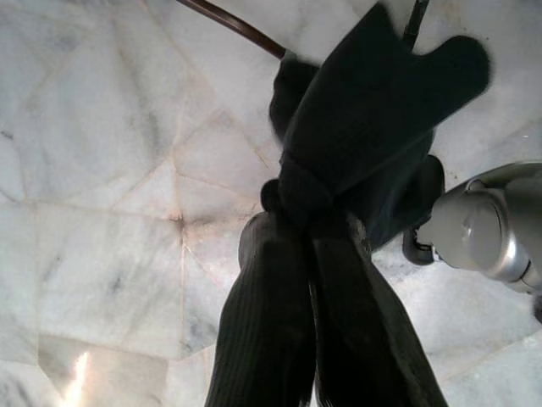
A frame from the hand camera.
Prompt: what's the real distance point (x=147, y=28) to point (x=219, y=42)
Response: I get 15.9 cm.

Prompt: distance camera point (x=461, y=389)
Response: 61.0 cm.

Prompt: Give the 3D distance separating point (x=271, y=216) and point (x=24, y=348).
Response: The distance is about 104.0 cm.

